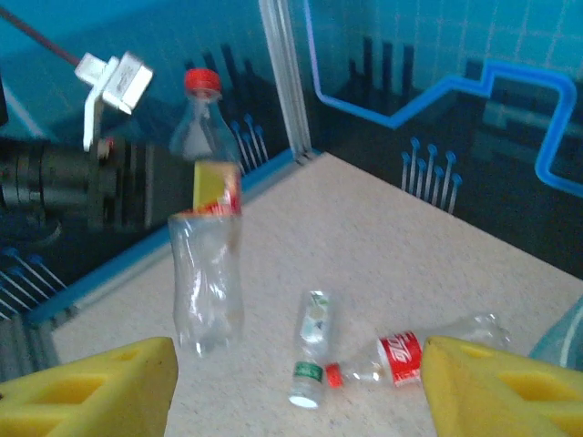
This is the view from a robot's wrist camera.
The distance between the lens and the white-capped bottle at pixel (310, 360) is 488 millimeters.
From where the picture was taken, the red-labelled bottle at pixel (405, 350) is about 455 millimeters away.
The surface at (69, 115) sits 597 millimeters from the camera.
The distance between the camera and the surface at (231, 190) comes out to 302 millimeters.
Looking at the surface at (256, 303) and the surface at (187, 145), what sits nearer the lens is the surface at (187, 145).
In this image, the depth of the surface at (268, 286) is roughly 641 millimeters.
